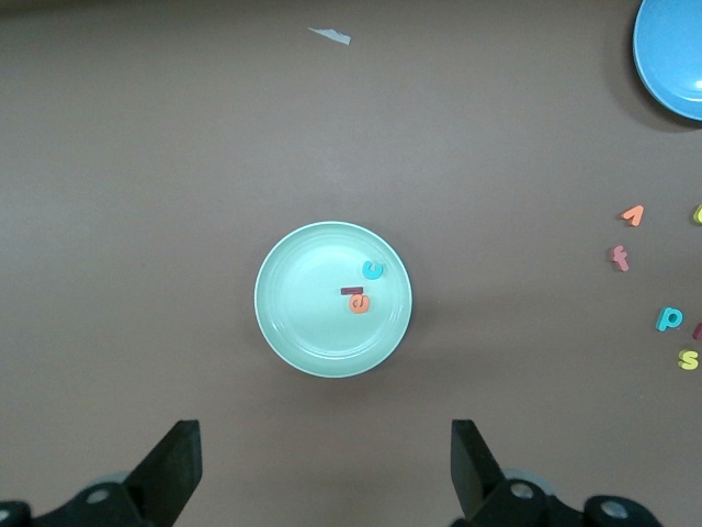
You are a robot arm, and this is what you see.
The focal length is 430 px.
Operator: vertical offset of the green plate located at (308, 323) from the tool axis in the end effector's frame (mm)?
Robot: 43 down
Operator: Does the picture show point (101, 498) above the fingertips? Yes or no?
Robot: no
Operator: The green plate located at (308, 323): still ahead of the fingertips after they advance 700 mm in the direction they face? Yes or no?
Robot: no
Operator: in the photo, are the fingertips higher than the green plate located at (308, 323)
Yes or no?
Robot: no
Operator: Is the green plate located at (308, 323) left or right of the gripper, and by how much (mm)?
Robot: 50 left
